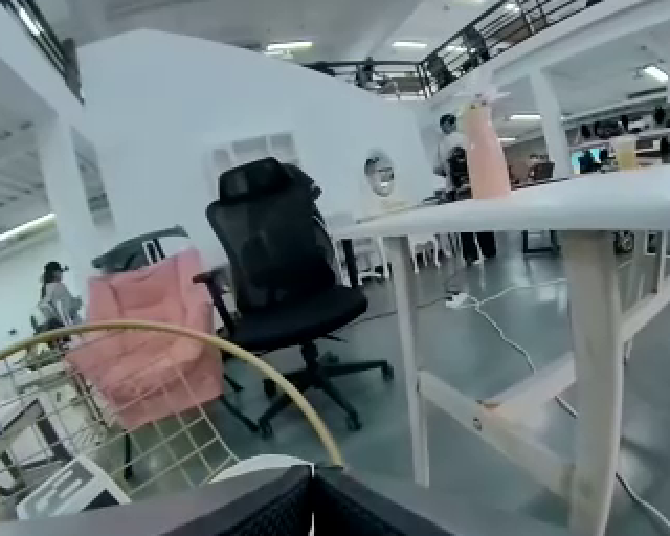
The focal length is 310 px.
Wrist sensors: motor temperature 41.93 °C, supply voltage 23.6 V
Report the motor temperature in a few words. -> 41.93 °C
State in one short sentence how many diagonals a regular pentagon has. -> A regular pentagon has five diagonals.
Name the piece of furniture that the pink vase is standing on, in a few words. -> a white table
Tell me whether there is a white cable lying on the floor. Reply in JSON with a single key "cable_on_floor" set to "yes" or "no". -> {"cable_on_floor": "yes"}
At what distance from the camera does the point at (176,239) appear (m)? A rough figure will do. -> 2.1
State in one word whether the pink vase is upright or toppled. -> Upright
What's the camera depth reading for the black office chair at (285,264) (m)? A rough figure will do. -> 1.5
